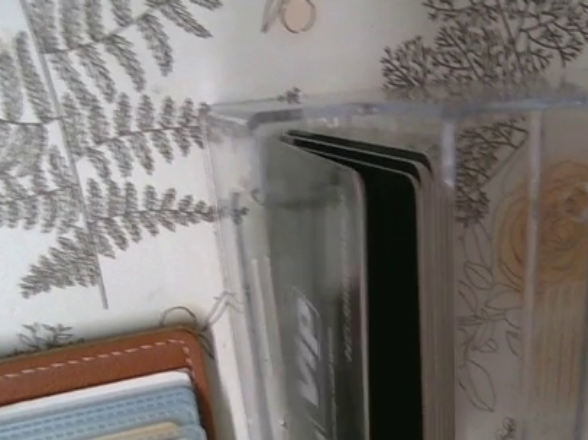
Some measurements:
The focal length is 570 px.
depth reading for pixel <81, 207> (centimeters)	12.2
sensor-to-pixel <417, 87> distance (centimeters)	13.1
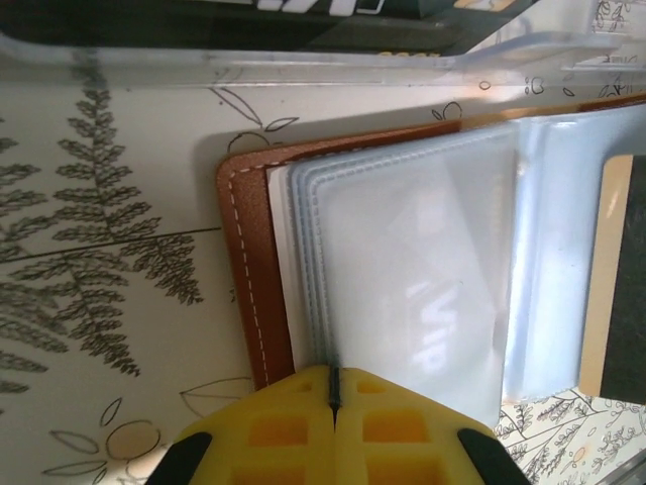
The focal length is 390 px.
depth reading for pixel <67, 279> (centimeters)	6.9
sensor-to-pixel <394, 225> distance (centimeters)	8.5
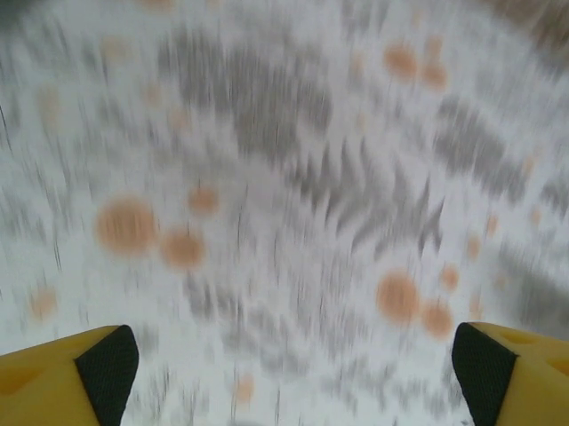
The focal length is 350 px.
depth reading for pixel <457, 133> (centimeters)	35.3
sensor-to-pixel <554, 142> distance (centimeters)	39.7
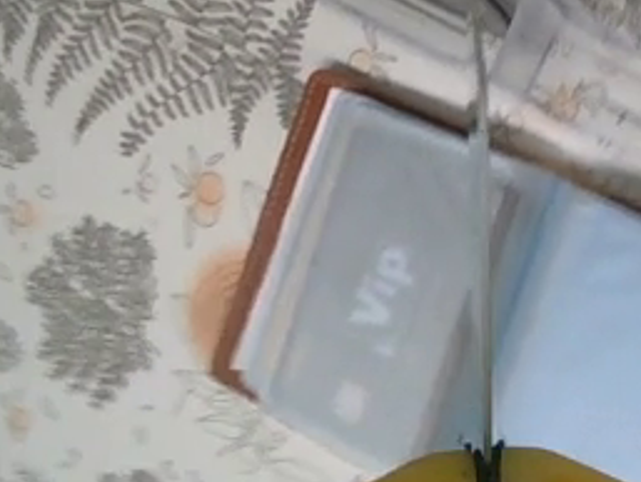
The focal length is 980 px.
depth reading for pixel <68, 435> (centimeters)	35.9
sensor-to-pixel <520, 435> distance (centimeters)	25.9
